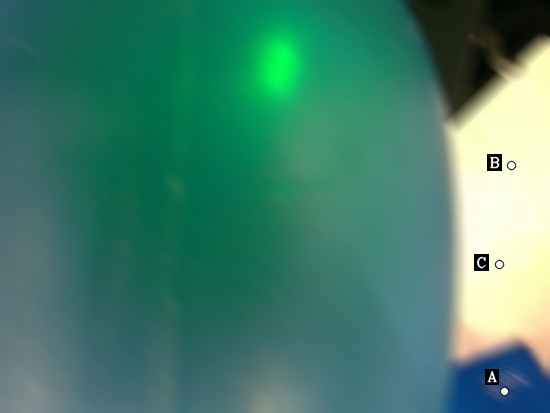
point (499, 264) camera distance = 30.6 cm
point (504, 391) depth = 33.3 cm
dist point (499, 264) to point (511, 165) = 9.3 cm
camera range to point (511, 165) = 25.6 cm
